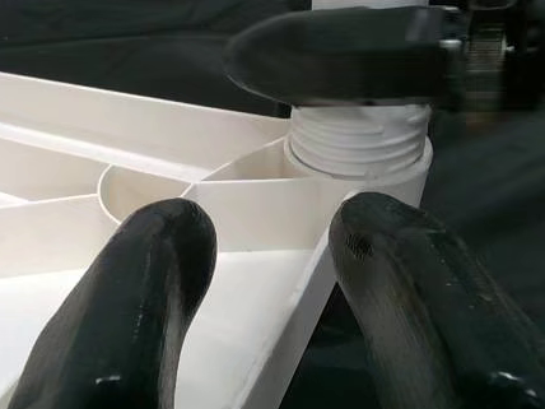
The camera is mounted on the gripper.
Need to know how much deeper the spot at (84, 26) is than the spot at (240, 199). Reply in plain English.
The spot at (84, 26) is farther by 24.4 cm.
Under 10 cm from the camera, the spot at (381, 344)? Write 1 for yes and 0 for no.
1
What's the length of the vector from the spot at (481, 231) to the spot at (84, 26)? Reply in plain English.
Somewhere around 36.7 cm.
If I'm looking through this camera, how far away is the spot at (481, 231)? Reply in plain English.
It's 21.5 cm away.
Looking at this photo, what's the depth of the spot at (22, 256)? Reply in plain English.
About 18.8 cm from the camera.
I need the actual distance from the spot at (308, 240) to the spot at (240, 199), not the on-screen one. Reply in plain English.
My estimate is 3.0 cm.
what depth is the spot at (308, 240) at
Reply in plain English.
The camera is 19.7 cm from the spot at (308, 240).
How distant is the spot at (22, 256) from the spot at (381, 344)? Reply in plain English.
Approximately 15.2 cm.
